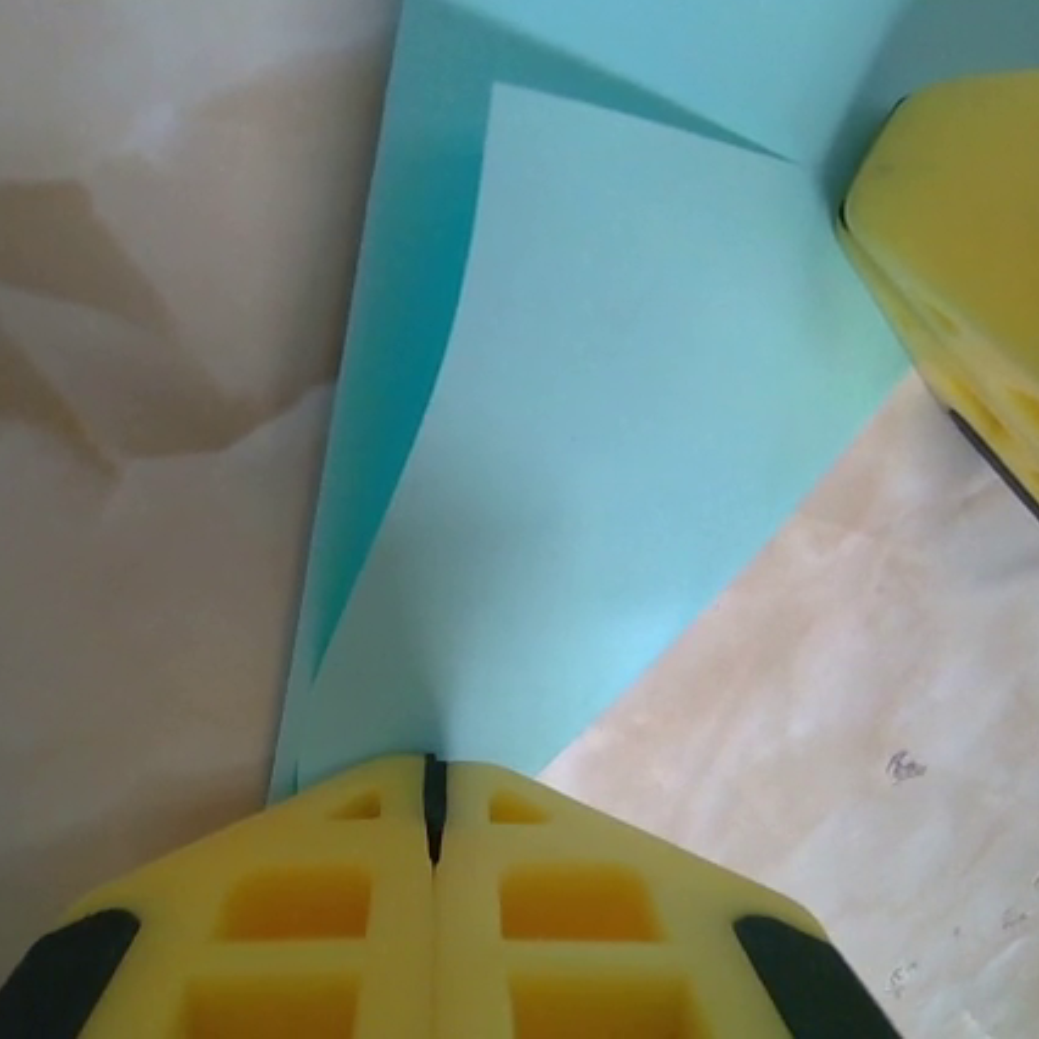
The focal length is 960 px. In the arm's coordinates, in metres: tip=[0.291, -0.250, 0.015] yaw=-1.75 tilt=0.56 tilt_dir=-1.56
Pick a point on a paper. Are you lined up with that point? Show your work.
Paper: at (640, 432)
Where the gripper would land: (423, 797)
Gap right in the image ≈ 0.023 m
Gap up in the image ≈ 0.036 m
Image right, in the arm's axes = (cos(yaw), sin(yaw)) = (cos(-1.75), sin(-1.75)) = (-0.178, -0.984)
Image up, in the arm's axes = (-sin(yaw), cos(yaw)) = (0.984, -0.178)
Move = gap right × image right + gap up × image up = 0.023 × (-0.178, -0.984) + 0.036 × (0.984, -0.178) = (0.031, -0.029) m
Target = tip + move = (0.291, -0.250) + (0.031, -0.029) = (0.322, -0.279) m
Distance to move = √(0.031² + (-0.029)²) = 0.042 m
Lined up (within 0.02 m)? 0.042 ≥ 0.02, so no
